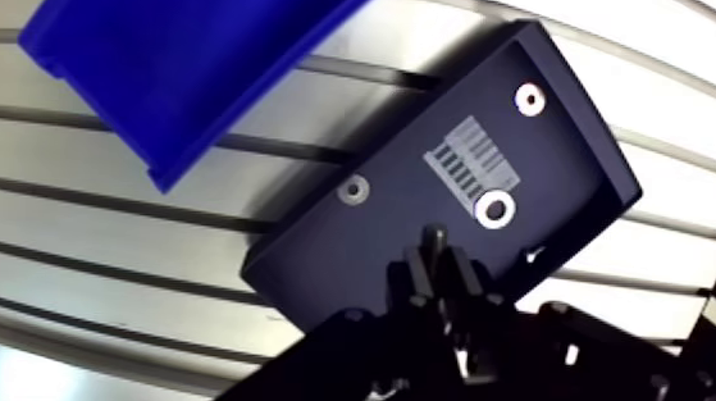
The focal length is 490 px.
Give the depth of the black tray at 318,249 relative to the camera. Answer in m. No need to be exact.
Its depth is about 0.29 m.

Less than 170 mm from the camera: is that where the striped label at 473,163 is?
No

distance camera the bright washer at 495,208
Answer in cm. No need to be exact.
About 28 cm from the camera.

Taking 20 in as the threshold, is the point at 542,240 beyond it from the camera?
No

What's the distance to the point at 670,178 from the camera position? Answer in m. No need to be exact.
Estimated at 0.29 m.

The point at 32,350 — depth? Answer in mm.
Close to 302 mm.

